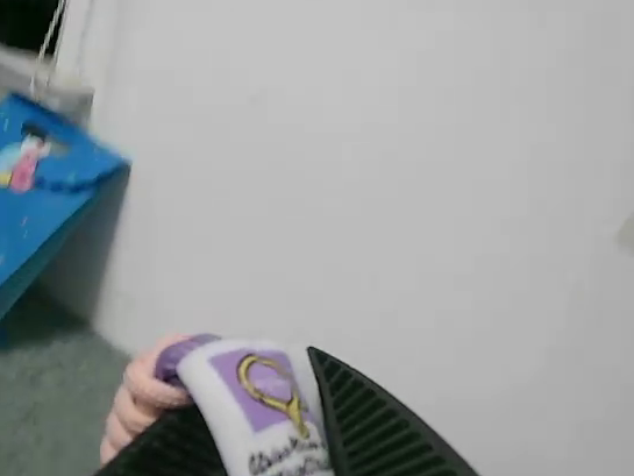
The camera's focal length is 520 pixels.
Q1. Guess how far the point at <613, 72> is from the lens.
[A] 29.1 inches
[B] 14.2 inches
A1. B

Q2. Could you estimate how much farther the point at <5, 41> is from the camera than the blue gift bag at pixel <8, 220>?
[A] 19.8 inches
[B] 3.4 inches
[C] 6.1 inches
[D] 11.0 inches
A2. C

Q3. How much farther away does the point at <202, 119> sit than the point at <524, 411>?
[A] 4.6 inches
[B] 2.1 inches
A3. A

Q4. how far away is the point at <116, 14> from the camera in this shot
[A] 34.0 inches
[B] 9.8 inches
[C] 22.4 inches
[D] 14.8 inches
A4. C

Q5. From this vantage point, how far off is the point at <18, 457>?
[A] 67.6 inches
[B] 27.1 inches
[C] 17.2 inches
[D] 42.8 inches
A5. C

